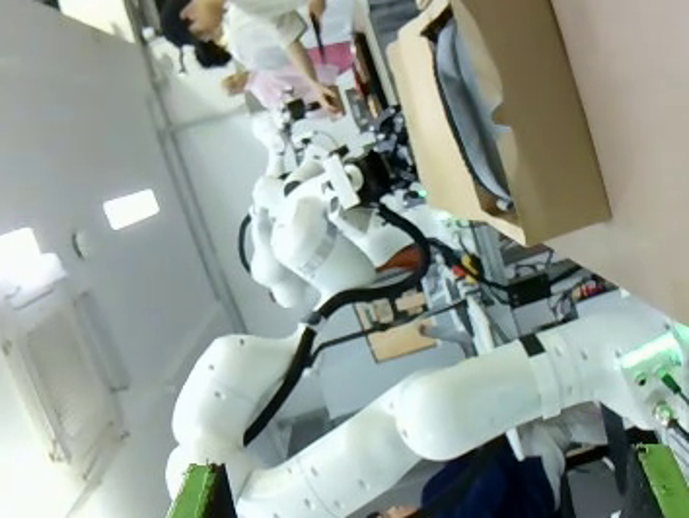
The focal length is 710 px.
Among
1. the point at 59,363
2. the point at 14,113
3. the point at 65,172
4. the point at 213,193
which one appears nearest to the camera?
the point at 59,363

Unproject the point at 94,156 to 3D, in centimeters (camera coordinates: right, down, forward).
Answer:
(-160.5, -66.1, 435.5)

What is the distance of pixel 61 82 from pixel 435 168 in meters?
3.84

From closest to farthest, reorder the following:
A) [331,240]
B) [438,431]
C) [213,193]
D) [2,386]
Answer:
1. [438,431]
2. [331,240]
3. [2,386]
4. [213,193]

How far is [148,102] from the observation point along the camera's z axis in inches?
231.41

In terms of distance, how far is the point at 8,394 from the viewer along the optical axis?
258.2 cm

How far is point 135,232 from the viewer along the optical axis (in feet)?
15.28

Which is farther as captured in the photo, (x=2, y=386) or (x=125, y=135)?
(x=125, y=135)

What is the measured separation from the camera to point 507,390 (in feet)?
2.86

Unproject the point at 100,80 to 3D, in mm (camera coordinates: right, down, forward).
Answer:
(-1764, -1287, 4829)

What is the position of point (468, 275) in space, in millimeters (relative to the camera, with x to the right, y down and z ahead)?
(429, 56, 2451)

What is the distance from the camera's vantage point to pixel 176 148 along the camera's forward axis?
614.7cm

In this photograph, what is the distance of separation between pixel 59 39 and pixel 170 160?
1.95m

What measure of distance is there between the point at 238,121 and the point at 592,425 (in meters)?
4.43

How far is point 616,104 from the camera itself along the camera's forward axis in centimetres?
52.0

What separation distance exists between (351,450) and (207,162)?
5537 millimetres

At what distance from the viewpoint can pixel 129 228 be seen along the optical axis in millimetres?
4574

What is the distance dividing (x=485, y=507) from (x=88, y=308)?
2117 mm

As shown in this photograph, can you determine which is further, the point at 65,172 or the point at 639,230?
the point at 65,172

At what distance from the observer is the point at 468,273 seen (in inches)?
96.52

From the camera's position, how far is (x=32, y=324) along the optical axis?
9.295 feet

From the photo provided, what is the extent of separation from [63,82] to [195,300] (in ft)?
6.84

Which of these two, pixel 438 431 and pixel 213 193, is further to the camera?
pixel 213 193
